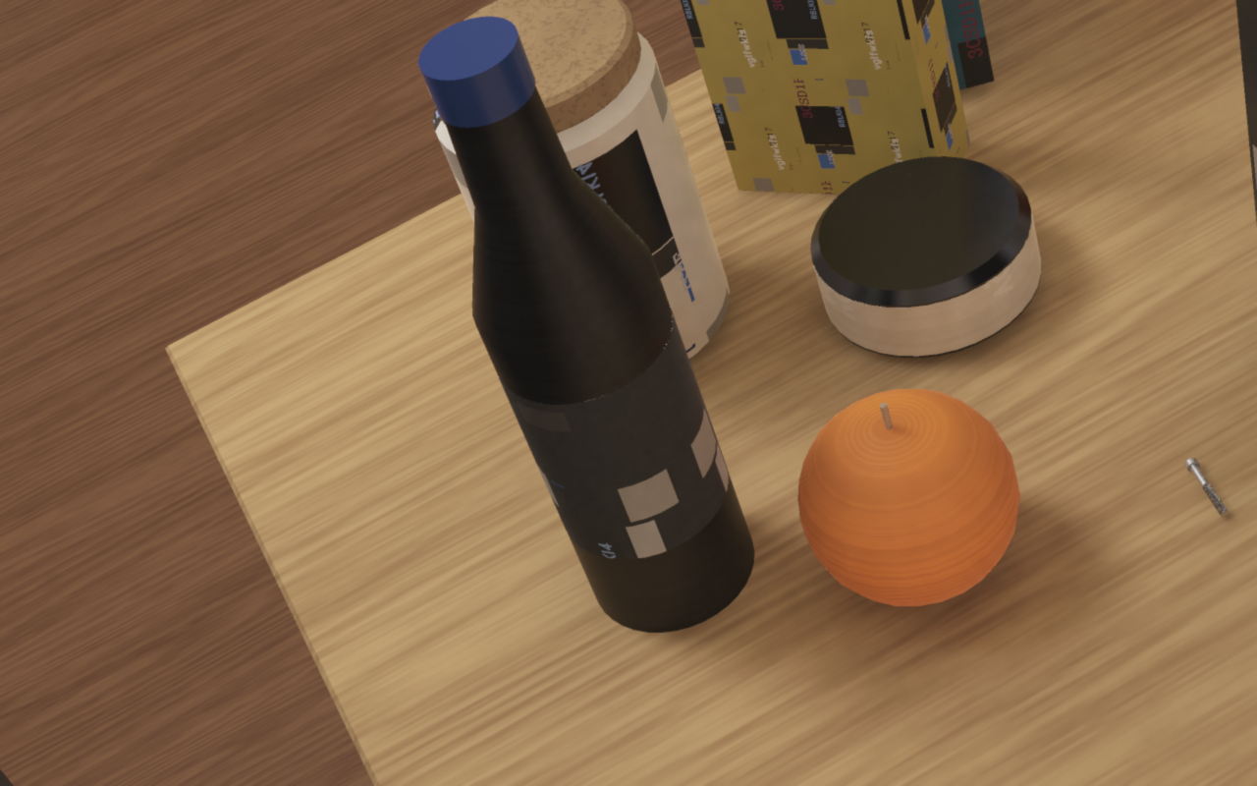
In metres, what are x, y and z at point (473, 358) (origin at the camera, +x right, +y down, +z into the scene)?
(-0.064, -0.014, 0.863)

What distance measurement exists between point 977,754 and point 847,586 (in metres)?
0.071

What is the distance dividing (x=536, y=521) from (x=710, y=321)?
107 millimetres

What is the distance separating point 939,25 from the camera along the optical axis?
82.6 cm

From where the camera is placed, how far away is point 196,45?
7.839 ft

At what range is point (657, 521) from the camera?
69.1 cm

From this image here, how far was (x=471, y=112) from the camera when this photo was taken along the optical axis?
1.948 feet

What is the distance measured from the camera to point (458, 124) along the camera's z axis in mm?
599

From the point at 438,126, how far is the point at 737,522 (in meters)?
0.185

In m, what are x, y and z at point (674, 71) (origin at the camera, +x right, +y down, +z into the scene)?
(0.046, -0.323, 2.090)

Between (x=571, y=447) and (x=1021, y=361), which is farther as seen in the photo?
(x=1021, y=361)

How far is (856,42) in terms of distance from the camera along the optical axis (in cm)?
80.9

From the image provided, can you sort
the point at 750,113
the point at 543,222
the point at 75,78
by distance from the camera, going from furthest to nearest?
the point at 75,78 > the point at 750,113 > the point at 543,222

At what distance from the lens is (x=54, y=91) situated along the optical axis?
2.404 metres

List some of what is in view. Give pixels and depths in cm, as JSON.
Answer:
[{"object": "bolt", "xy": [1206, 485], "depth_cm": 70.4}, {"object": "can", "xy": [926, 256], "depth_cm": 77.7}]

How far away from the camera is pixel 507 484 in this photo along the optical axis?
80.4 cm

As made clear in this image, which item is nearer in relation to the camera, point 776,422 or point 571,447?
point 571,447

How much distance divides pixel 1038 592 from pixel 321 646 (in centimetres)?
26.2
